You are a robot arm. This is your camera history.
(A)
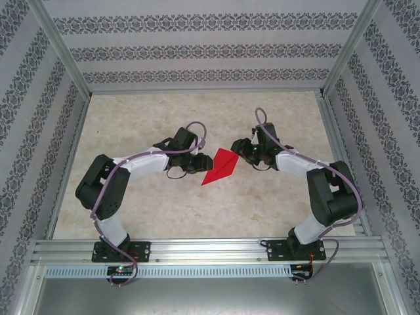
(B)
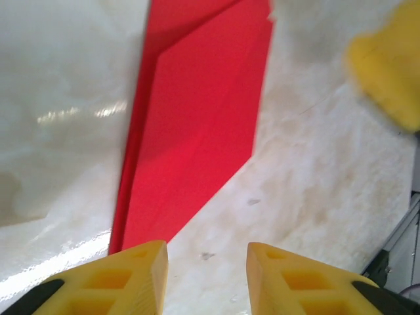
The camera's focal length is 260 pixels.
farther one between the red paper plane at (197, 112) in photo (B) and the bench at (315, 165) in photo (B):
The bench.
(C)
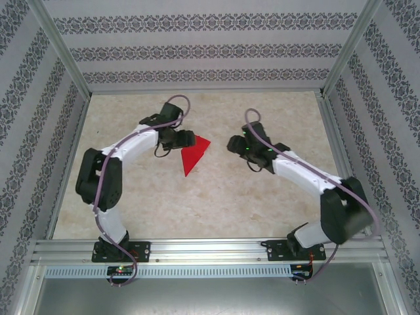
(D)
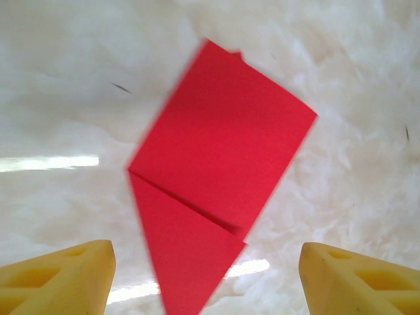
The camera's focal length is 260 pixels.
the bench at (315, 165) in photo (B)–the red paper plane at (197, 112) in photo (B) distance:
151 millimetres.
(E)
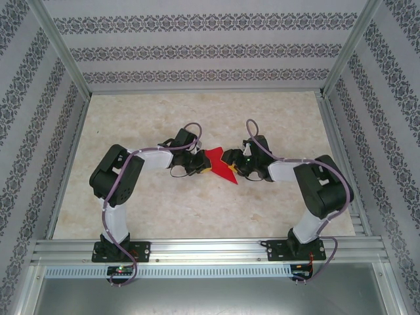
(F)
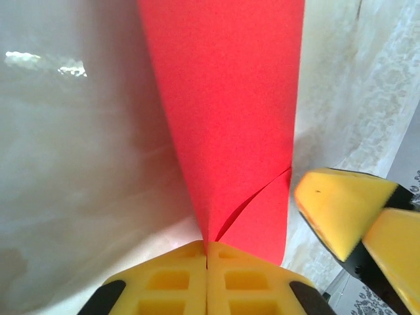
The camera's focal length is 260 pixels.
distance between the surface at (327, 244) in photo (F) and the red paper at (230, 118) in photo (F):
101 millimetres.
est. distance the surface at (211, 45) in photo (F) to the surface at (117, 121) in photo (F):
36 millimetres.
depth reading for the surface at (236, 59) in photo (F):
87 millimetres.
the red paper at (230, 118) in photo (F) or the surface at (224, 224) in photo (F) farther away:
The surface at (224, 224) in photo (F).
